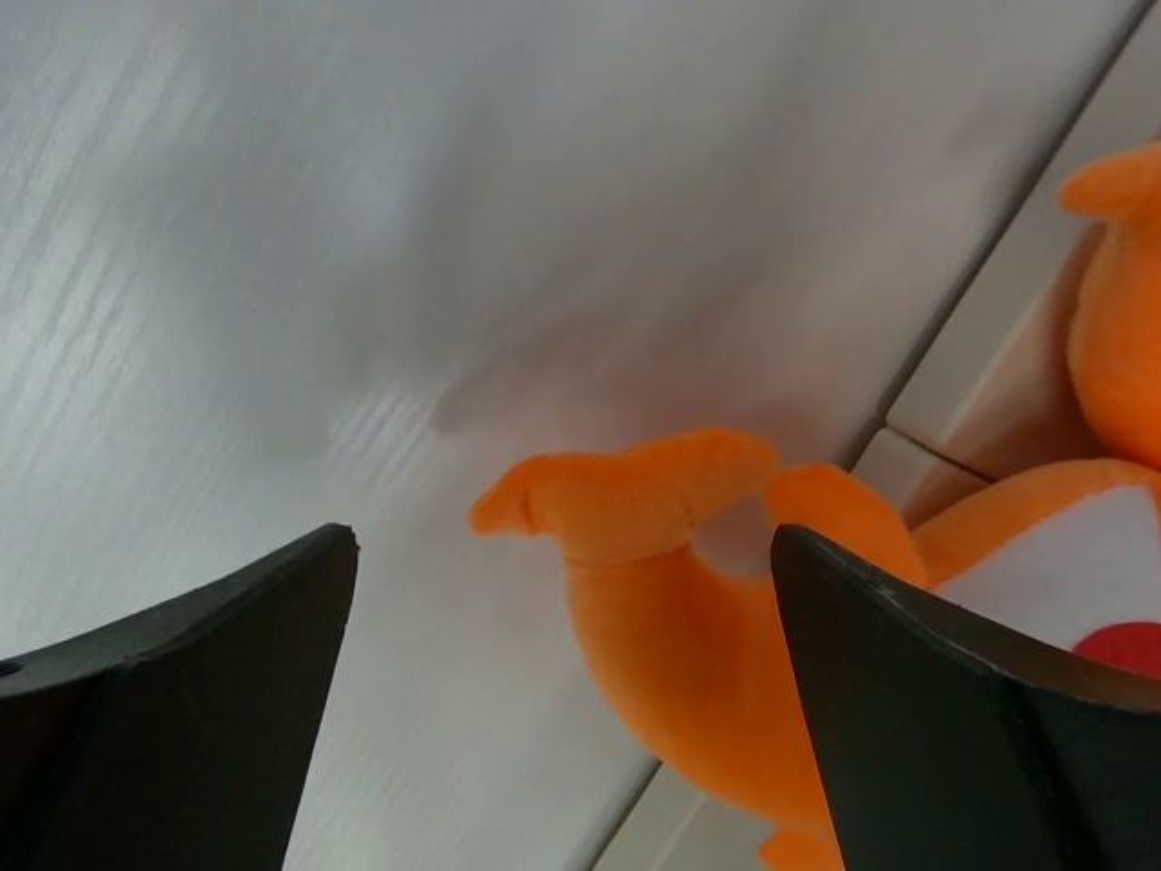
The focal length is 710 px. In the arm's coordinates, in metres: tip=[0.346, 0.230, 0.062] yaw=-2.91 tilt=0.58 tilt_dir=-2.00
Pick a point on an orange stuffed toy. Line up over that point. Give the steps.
Orange stuffed toy: at (1049, 552)
Spot straight below the gripper: (553, 525)
Error right in the image ≈ 0.114 m
Error up in the image ≈ -0.014 m
Image right, in the arm's axes = (cos(yaw), sin(yaw)) = (cos(-2.91), sin(-2.91)) = (-0.973, -0.230)
Image up, in the arm's axes = (-sin(yaw), cos(yaw)) = (0.230, -0.973)
Move = error right × image right + error up × image up = 0.114 × (-0.973, -0.230) + (-0.014) × (0.230, -0.973) = (-0.114, -0.013) m
Goal = tip + move = (0.346, 0.230) + (-0.114, -0.013) = (0.232, 0.217) m
Length of the move = √((-0.114)² + (-0.013)²) = 0.115 m
Lined up to begin with (within 0.02 m)? 0.115 ≥ 0.02, so no
